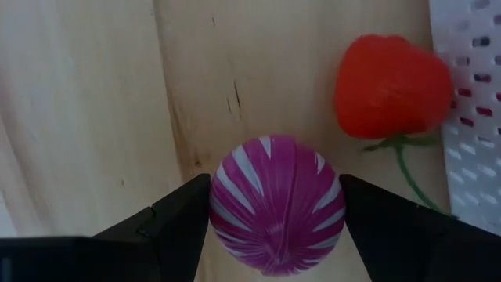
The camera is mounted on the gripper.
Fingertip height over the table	15mm
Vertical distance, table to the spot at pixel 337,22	0mm
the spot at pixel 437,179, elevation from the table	0mm
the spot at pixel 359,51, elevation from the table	15mm
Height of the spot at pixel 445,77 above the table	23mm
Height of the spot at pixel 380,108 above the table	30mm
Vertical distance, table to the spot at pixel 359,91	25mm
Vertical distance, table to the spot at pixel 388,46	19mm
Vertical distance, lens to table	116mm
